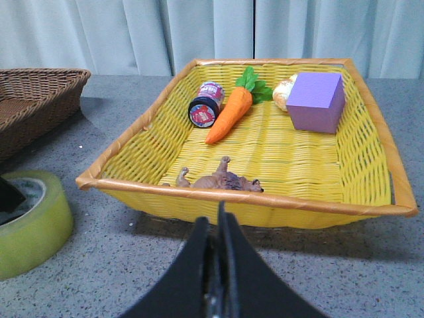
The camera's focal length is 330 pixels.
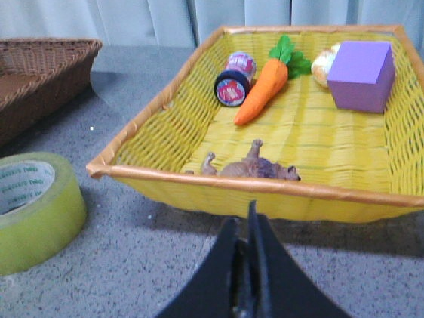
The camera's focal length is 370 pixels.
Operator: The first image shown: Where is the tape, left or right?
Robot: left
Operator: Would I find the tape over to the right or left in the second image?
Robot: left
